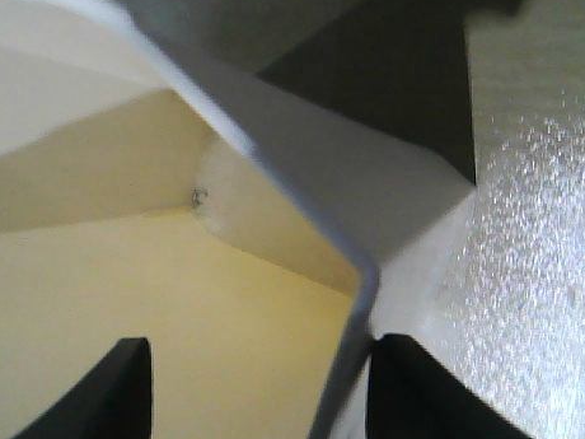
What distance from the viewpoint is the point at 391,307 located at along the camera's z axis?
0.12 m

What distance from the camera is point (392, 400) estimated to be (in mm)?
106

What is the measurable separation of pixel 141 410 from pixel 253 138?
0.170 feet

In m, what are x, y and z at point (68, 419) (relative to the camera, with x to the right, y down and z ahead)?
(-0.031, 0.027, 0.085)

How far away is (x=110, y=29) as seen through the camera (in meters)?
0.15

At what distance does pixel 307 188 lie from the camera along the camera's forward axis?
0.339 ft

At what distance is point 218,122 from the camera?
0.10m

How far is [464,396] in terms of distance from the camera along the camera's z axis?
9.4cm

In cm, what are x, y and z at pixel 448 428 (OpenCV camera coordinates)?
(2.1, 2.8, 8.5)

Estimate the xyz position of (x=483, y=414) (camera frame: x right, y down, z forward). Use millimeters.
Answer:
(27, 27, 90)

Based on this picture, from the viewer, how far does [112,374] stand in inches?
3.87

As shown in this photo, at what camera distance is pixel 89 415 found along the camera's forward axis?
0.282ft

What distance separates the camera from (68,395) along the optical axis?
0.305 feet
